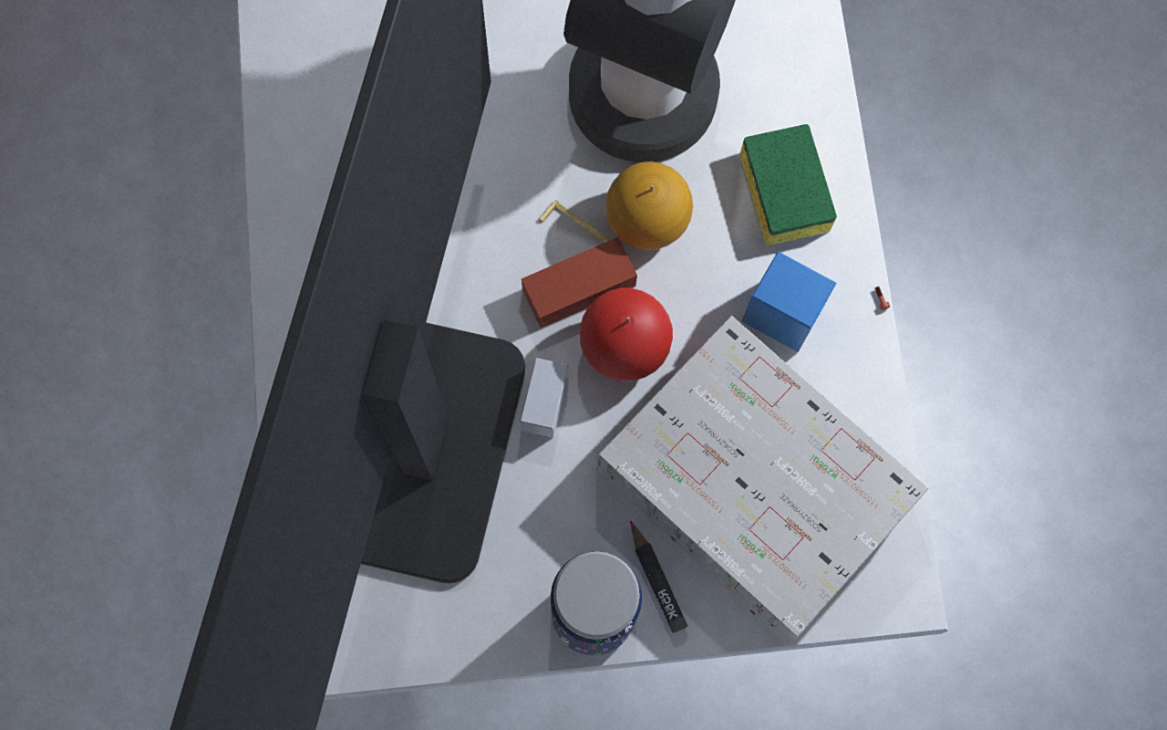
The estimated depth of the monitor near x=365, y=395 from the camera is 1.0 m.
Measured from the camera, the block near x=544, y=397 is 1.3 m away.
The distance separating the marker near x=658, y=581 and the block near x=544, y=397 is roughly 0.2 m.
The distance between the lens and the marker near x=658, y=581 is 1.2 m.
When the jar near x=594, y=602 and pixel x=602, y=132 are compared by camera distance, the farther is pixel x=602, y=132.
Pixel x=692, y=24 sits 1.2 m from the camera.
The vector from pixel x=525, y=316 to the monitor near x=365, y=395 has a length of 0.3 m.
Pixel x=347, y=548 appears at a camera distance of 1.1 m.
